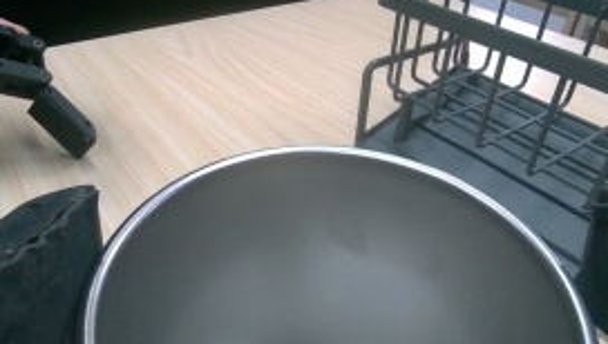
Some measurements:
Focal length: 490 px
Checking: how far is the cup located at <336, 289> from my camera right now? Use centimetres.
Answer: roughly 11.9 cm
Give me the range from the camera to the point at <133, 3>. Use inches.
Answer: roughly 34.1 in
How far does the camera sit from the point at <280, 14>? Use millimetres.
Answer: roughly 518 mm
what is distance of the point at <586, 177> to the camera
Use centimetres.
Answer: roughly 24.4 cm
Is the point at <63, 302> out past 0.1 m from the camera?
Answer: no
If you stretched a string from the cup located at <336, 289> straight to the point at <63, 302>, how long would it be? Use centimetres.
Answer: roughly 6.5 cm
